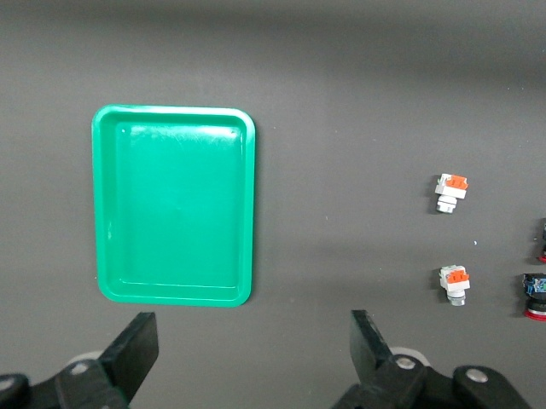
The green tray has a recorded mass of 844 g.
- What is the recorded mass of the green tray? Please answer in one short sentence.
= The recorded mass of the green tray is 844 g.
- right shift needed to reach the green tray @ column 175, row 204? Yes or no?
= no
- To point my fingers straight at the green tray @ column 175, row 204, up or down in my image?
= up
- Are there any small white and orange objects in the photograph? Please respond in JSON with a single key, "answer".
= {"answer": "yes"}
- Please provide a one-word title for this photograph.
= Workspace
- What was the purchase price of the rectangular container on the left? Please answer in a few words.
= Cannot be determined from the photograph.
